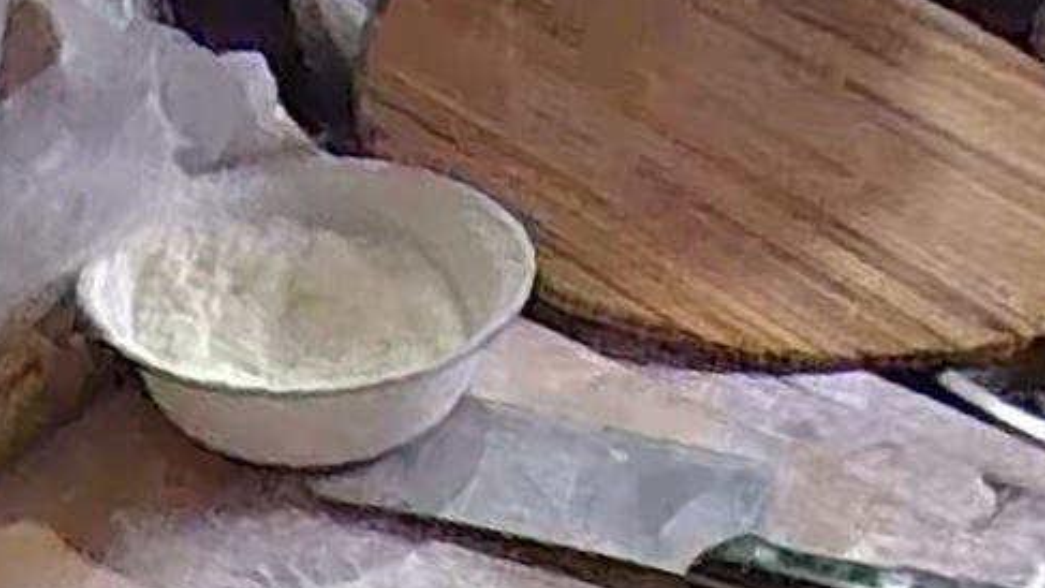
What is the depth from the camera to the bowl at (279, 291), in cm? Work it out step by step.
Opposite edges: (76, 297), (530, 297)
Real size across the line of sight ≈ 18.7 cm
Apparent size = 530 − 76 = 454 px
Focal length ≈ 1690 px
Depth = focal length × real size / apparent size = 1690 × 18.7 / 454 = 69.6 cm
